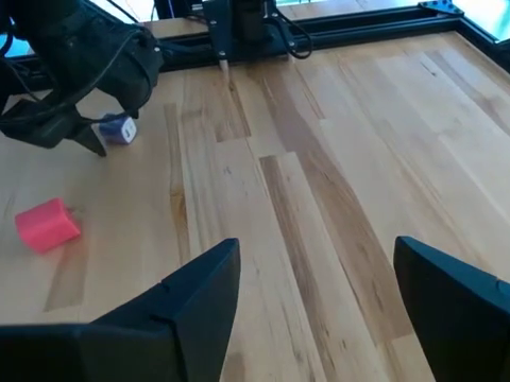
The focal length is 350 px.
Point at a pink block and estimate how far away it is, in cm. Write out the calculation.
Position in the image: (47, 225)
Edge pixels: (37, 206), (56, 247)
Size in the image = sqrt((56 - 37)^2 + (247 - 206)^2) = 45 px
Real size: about 4.3 cm
Depth = focal length * real size / size in the image = 350 * 4.3 / 45 = 33.4 cm
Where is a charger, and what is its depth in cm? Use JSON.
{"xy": [117, 131], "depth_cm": 40.8}
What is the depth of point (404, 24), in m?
0.595
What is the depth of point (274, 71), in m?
0.529
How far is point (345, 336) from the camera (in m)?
0.277
